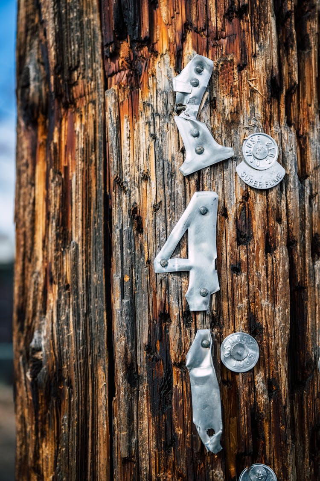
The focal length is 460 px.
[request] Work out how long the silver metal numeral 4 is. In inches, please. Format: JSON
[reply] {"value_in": 3.0}
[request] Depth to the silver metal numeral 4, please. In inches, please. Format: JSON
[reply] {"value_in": 11.9}
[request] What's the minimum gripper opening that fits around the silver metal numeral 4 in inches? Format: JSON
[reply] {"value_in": 1.4}
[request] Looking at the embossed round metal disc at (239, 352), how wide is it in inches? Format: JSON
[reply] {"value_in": 1.0}
